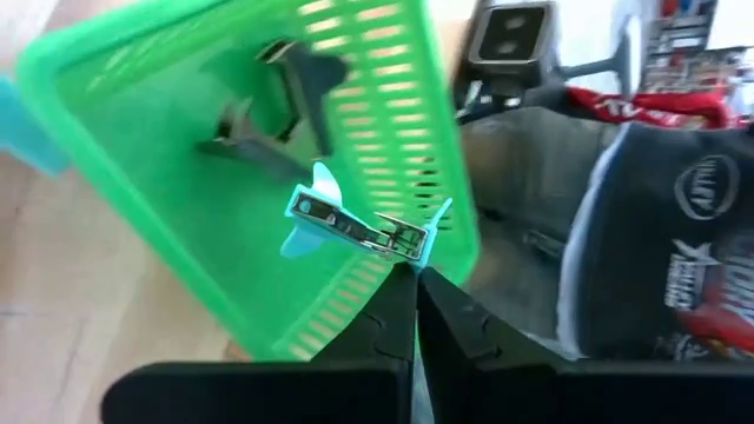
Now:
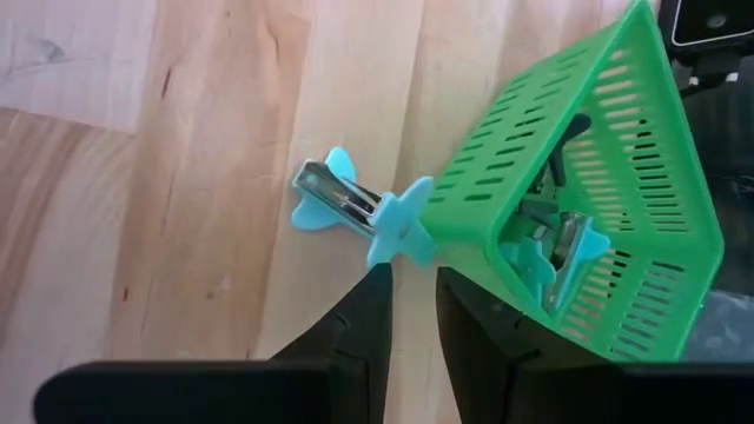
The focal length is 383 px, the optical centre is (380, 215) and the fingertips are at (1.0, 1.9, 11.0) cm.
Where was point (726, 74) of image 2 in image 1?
[508, 98]
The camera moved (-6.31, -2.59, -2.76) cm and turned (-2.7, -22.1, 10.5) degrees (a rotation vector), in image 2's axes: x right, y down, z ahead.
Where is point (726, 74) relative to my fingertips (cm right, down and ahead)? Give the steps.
Same point in image 1: (508, 98)
Lens distortion: small
With the camera's turn undone = (508, 98) rotated by (2.7, 22.1, -10.5) degrees = (677, 5)
Parallax in y = 5 - 74 = -69 px
Pixels from centre = 5 - 215 = -210 px
Depth = (focal length * move down - pixels from centre * move ahead) / parallax = (383 * (-2.59) - (-210) * (-2.76)) / (-69) = (-991.97 - 579.6) / (-69) = -1571.57 / (-69) = 22.8 cm
Right of the camera ~ 20.9 cm
Down from the camera ~ -8.5 cm
Offset = (right, down, depth) - fingertips = (20.9, -8.5, 22.8) - (1.0, 1.9, 11.0) = (19.9, -10.4, 11.8) cm
Between the fingers? no
